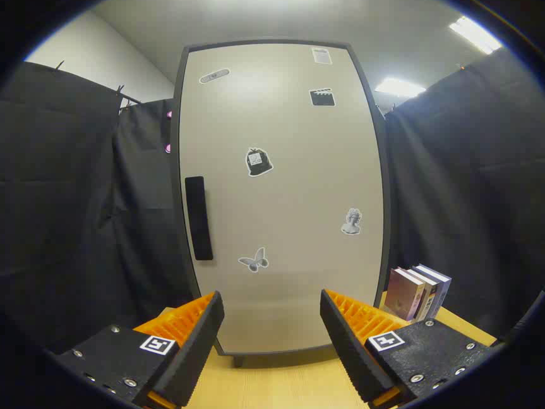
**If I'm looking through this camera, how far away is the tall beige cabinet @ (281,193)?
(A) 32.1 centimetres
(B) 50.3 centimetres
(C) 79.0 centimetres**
(A) 32.1 centimetres

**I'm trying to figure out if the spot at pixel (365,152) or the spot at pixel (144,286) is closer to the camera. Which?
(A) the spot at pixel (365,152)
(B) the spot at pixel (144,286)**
(A) the spot at pixel (365,152)

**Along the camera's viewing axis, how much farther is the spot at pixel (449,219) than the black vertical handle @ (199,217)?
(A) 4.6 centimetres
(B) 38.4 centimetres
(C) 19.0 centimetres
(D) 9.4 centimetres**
(B) 38.4 centimetres

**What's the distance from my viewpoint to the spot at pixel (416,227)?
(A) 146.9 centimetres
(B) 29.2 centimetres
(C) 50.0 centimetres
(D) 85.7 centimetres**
(D) 85.7 centimetres

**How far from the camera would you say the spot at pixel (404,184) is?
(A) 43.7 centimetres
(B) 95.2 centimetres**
(B) 95.2 centimetres

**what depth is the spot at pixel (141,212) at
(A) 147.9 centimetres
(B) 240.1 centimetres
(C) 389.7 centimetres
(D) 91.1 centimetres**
(D) 91.1 centimetres

